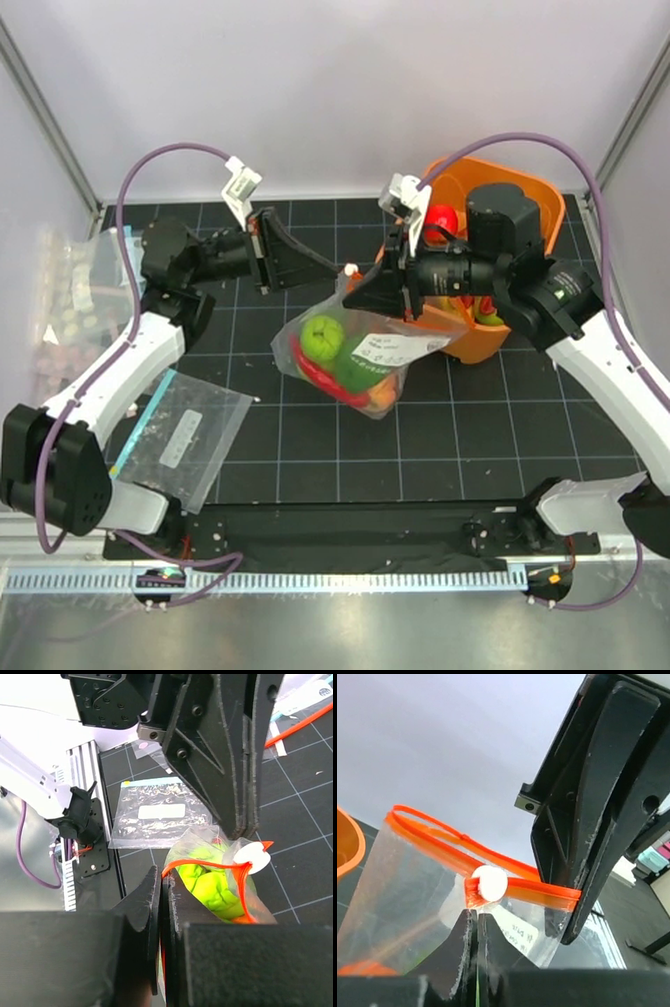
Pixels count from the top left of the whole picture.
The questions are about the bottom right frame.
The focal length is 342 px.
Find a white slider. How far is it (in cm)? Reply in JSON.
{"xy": [489, 884], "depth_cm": 15.5}
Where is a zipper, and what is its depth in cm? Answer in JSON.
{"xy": [540, 892], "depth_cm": 16.7}
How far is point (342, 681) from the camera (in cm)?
62.9
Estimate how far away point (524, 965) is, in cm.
8.8
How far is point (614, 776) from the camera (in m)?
0.17
